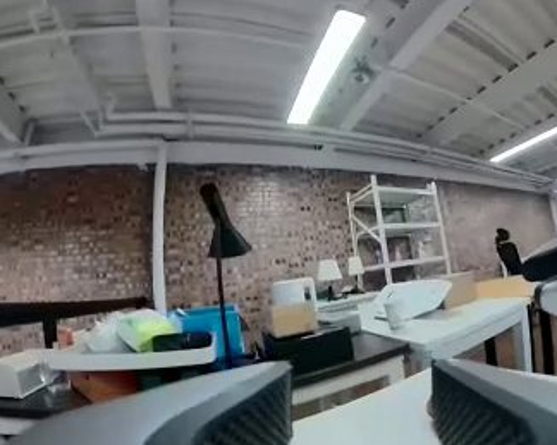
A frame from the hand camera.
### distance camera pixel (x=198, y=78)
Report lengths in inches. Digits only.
98.9

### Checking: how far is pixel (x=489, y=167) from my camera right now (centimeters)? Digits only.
362.7

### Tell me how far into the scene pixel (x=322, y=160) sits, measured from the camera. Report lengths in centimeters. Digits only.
326.2

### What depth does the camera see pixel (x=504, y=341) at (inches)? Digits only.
70.6

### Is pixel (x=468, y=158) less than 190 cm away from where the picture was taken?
no

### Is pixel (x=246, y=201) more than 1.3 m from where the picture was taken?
yes

